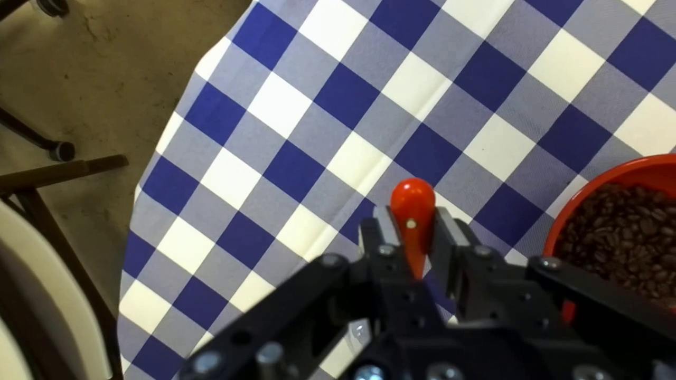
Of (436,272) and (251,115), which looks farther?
(251,115)

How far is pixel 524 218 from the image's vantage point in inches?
13.14

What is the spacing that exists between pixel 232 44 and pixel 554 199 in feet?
1.005

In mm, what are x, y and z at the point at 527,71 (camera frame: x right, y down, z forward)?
(154, -96, 314)

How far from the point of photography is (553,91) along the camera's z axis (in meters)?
0.314

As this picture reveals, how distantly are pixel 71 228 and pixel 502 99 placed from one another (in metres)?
1.359

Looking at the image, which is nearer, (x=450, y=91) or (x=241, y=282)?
(x=450, y=91)

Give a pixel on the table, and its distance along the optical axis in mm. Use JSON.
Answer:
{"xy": [359, 163], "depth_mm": 342}

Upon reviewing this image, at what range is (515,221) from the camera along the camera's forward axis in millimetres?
335

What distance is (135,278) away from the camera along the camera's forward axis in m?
0.386

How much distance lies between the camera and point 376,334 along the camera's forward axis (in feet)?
0.350

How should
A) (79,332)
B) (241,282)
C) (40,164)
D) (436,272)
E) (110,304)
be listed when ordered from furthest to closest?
(110,304), (40,164), (79,332), (241,282), (436,272)

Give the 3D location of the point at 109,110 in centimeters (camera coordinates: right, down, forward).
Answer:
(-67.2, -23.4, 114.1)

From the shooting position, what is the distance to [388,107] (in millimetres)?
331

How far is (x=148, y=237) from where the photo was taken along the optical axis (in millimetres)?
377

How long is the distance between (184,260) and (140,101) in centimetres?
92.0

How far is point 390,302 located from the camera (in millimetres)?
96

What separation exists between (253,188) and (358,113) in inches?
4.63
